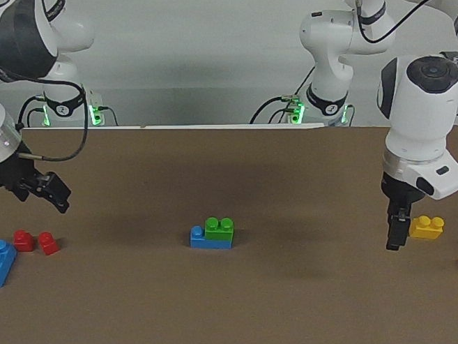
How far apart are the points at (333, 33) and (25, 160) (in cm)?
86.2
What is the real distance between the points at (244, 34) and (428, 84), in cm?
125.2
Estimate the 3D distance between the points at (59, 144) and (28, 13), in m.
0.654
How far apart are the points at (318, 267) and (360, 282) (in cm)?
9.6
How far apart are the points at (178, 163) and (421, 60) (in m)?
0.679
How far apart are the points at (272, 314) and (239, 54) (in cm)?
122.7
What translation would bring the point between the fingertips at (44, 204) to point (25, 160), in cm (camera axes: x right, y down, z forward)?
1.5, -6.6, -12.4
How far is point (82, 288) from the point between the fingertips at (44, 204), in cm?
24.1
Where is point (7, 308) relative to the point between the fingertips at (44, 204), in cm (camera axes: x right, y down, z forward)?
-12.6, 22.1, 12.4
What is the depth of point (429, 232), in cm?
102.5
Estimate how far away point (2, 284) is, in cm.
94.3
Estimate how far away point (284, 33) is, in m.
1.710
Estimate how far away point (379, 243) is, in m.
1.019
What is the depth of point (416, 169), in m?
0.657
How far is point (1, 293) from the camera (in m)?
0.933
